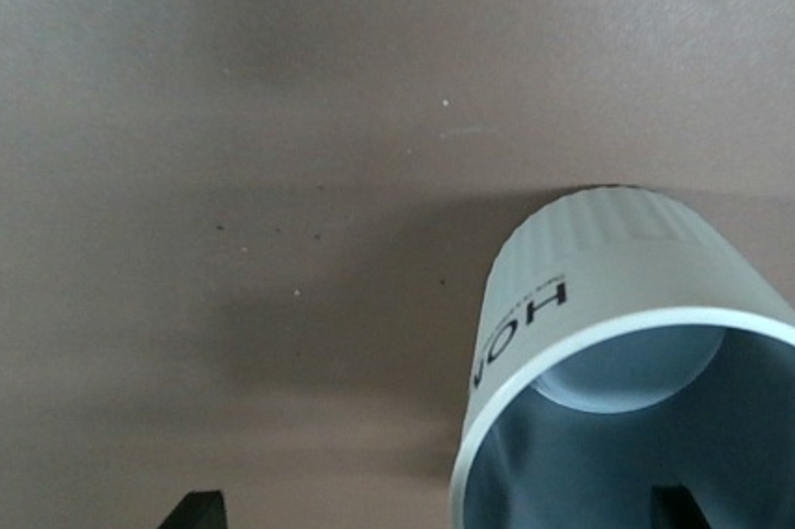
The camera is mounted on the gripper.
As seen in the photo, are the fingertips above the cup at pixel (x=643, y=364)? no
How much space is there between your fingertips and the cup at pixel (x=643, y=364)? approx 8.0 cm
